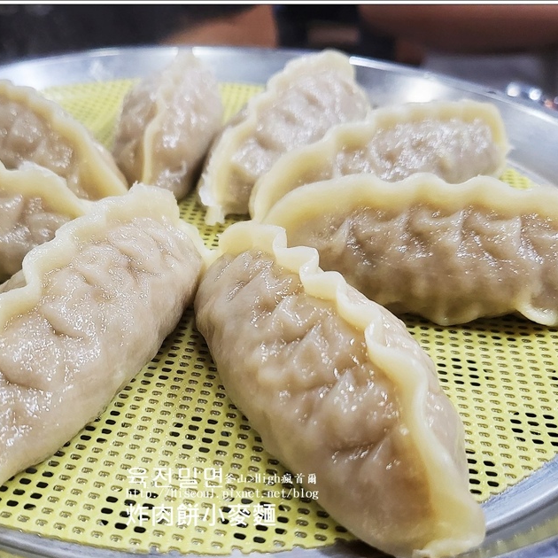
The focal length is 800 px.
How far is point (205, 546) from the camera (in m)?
0.165
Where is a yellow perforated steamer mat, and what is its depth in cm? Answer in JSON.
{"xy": [171, 404], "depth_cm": 19.8}
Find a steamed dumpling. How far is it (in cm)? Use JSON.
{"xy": [339, 393], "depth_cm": 17.0}
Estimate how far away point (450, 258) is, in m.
0.212
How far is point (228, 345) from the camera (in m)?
0.195
